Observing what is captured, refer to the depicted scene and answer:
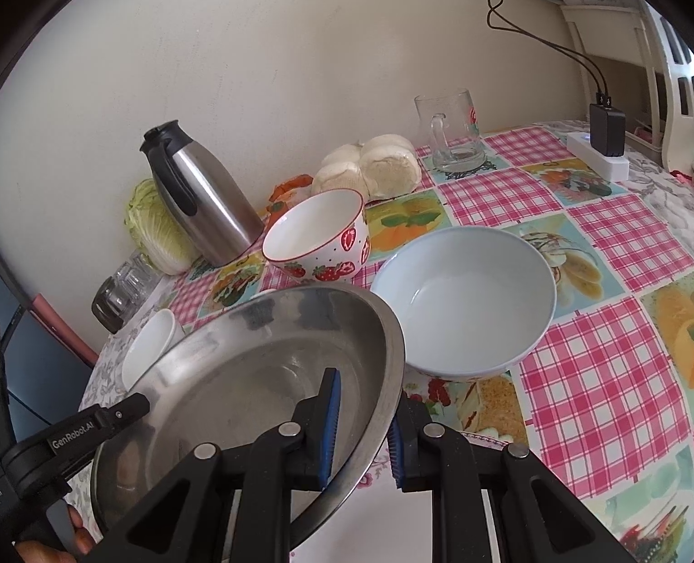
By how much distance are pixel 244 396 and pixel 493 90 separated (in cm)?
63.8

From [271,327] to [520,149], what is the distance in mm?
439

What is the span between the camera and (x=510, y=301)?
0.158 meters

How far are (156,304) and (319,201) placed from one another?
458mm

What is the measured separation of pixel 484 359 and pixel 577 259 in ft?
0.466

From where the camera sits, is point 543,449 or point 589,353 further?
point 589,353

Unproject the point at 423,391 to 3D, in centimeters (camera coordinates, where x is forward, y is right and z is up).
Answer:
(17.2, 5.1, -7.4)

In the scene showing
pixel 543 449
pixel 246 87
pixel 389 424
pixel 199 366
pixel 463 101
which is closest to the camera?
pixel 389 424

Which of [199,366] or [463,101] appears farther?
[463,101]

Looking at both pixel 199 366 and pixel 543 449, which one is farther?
pixel 199 366

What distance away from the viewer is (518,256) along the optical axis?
15.8 centimetres

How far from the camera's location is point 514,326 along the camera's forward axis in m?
0.144

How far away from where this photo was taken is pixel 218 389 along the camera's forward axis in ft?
0.643

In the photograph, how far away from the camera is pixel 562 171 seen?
0.268 meters

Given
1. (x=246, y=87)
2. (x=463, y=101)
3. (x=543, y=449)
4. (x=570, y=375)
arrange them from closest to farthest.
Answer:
1. (x=543, y=449)
2. (x=570, y=375)
3. (x=463, y=101)
4. (x=246, y=87)

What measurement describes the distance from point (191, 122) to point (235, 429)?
1.953ft

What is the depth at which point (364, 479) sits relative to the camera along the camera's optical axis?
0.135 metres

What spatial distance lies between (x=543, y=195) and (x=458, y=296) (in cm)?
19.4

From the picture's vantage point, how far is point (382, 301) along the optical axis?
0.148 metres

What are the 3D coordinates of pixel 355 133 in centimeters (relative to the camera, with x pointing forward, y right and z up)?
(50.0, 1.5, 29.6)

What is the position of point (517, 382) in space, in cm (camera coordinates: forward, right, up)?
(14.7, 10.9, -6.3)

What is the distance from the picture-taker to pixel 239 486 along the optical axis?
61 millimetres

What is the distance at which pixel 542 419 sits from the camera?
4.79 inches
